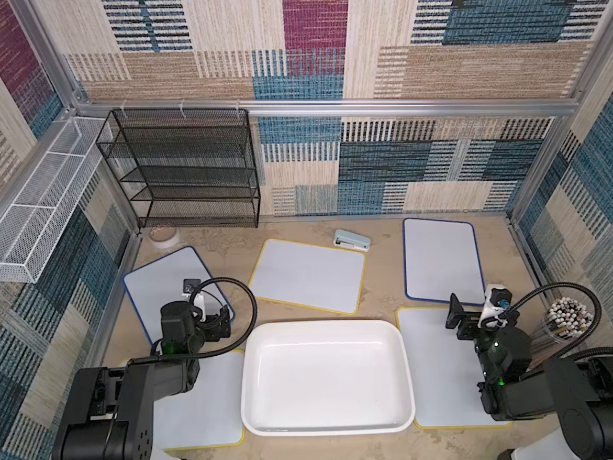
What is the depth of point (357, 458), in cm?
80.9
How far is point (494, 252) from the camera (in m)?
1.14
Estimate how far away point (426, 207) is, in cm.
126.0
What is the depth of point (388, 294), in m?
1.06
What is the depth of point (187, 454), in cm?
81.6
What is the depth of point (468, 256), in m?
1.14
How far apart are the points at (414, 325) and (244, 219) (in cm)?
52.3
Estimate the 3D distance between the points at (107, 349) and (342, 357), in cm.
57.4
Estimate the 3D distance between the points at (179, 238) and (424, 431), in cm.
83.4
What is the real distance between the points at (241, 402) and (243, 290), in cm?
23.0
